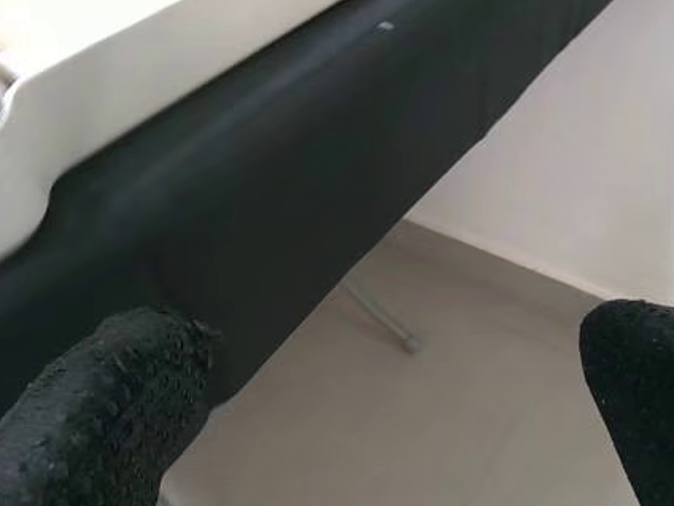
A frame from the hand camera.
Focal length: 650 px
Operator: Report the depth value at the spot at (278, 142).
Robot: About 0.239 metres.
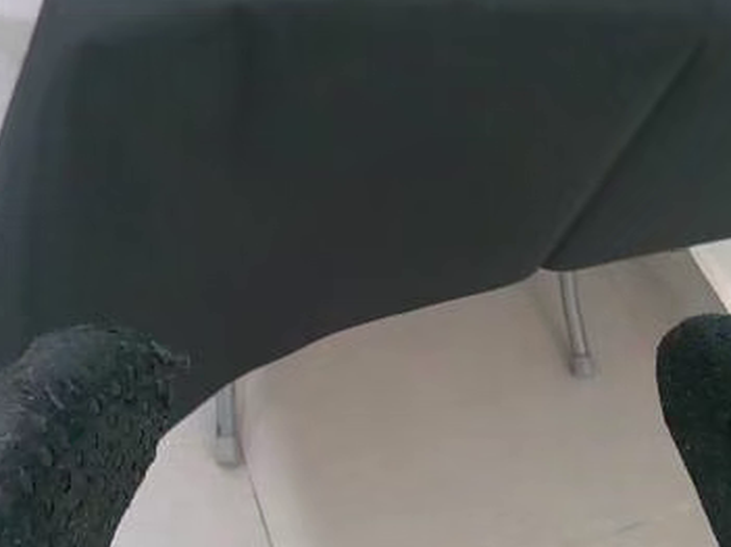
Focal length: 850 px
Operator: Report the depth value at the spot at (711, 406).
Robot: About 0.090 metres.
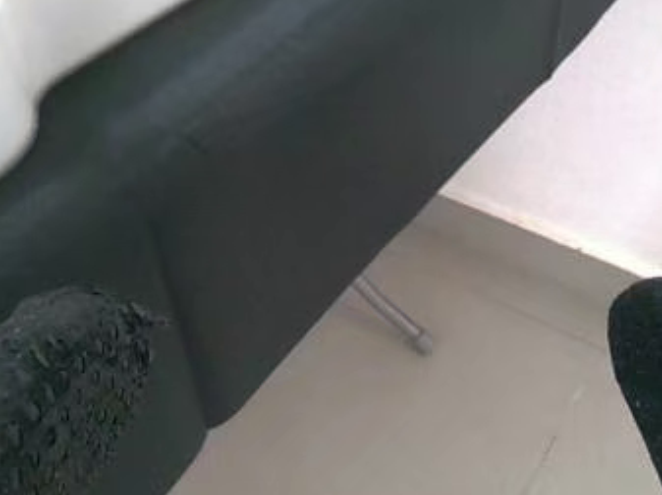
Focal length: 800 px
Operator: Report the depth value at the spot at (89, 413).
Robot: About 0.083 metres.
